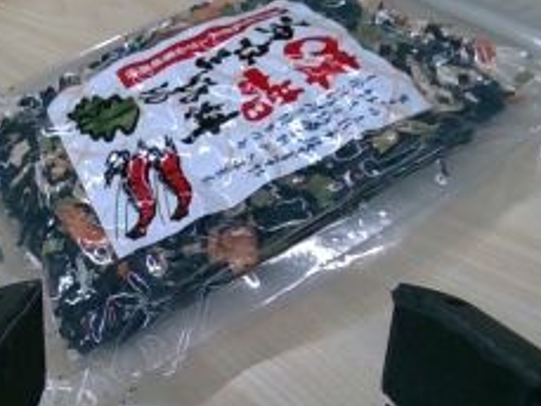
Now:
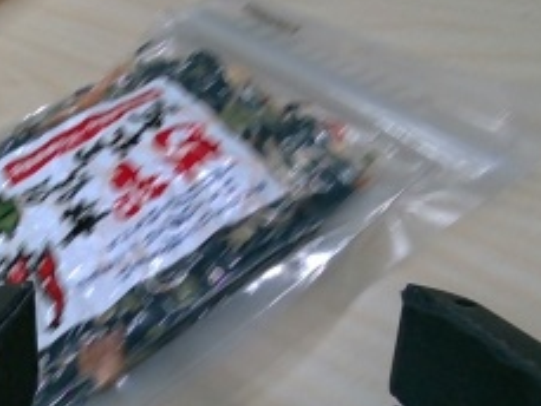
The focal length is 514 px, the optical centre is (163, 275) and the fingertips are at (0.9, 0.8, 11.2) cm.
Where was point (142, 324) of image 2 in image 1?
[276, 219]
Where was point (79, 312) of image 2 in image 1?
[206, 205]
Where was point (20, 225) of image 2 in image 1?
[139, 122]
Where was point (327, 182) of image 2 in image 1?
[477, 97]
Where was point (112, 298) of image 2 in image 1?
[242, 193]
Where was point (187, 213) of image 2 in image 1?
[324, 118]
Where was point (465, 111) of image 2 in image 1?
out of view
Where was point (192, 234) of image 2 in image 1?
[331, 137]
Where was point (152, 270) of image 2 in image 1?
[287, 168]
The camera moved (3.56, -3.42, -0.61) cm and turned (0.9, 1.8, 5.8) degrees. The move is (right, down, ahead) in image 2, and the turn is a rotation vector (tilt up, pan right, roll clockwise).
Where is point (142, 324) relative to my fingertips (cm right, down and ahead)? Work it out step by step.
Match in image 1: (276, 219)
Lens distortion: small
Without the rotation = (276, 219) rotated by (-0.9, -1.8, -5.8) degrees = (253, 217)
Disparity in x = 253 - 142 = 111 px
Pixels from centre = 253 - 163 = 90 px
Depth = (focal length * move right - pixels from centre * move ahead) / disparity = (514 * 3.56 - 90 * (-0.61)) / 111 = (1829.84 - (-54.9)) / 111 = 1884.74 / 111 = 17.0 cm
Right of the camera = (x - centre x) * depth / focal length = (142 - 163) * 17.0 / 514 = -0.7 cm
Down from the camera = (y - centre y) * depth / focal length = (324 - 275) * 17.0 / 514 = 1.6 cm
From the fingertips = (right, down, depth) - fingertips = (-0.7, 1.6, 17.0) - (0.9, 0.8, 11.2) = (-1.6, 0.8, 5.8) cm
Between the fingers? no
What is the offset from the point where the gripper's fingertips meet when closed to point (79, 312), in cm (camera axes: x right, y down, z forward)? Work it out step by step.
Match in image 1: (206, 205)
Lens distortion: small
Without the rotation = (206, 205) rotated by (-0.9, -1.8, -5.8) degrees = (183, 210)
Disparity in x = 183 - 79 = 104 px
Pixels from centre = 183 - 163 = 20 px
Depth = (focal length * move right - pixels from centre * move ahead) / disparity = (514 * 3.56 - 20 * (-0.61)) / 104 = (1829.84 - (-12.2)) / 104 = 1842.04 / 104 = 17.7 cm
Right of the camera = (x - centre x) * depth / focal length = (79 - 163) * 17.7 / 514 = -2.9 cm
Down from the camera = (y - centre y) * depth / focal length = (312 - 275) * 17.7 / 514 = 1.3 cm
From the fingertips = (right, down, depth) - fingertips = (-2.9, 1.3, 17.7) - (0.9, 0.8, 11.2) = (-3.8, 0.5, 6.5) cm
Between the fingers? no
